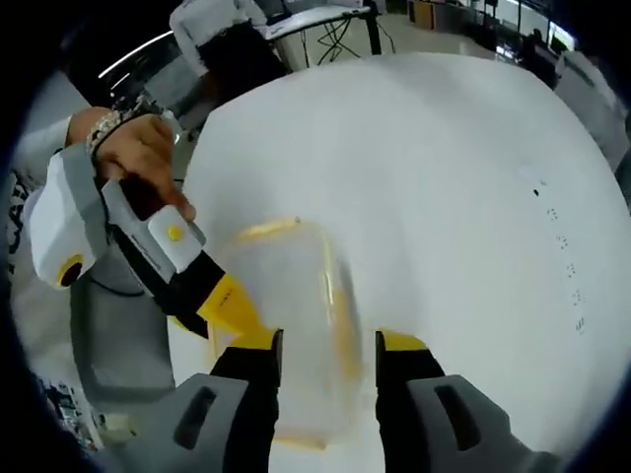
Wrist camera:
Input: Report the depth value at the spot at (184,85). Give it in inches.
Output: 32.6 inches
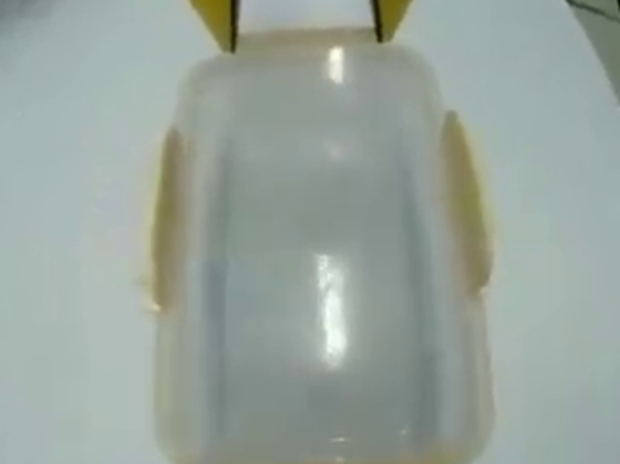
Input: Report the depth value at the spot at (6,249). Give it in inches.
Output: 8.7 inches
